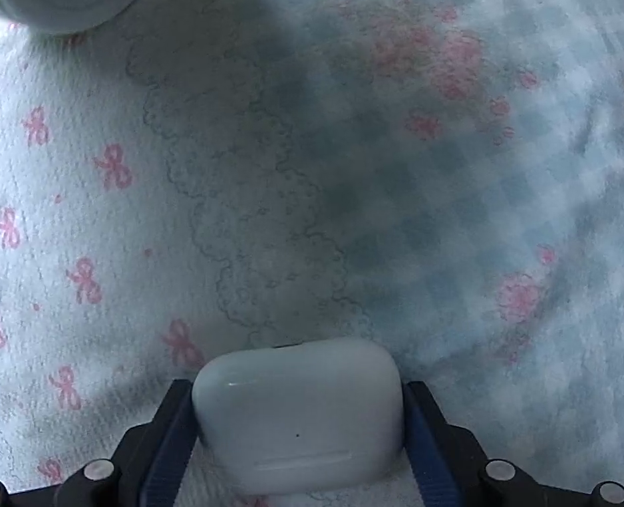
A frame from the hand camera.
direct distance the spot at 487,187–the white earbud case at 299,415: 9.0 cm
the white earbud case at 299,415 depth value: 9.9 cm
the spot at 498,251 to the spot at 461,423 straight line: 5.7 cm
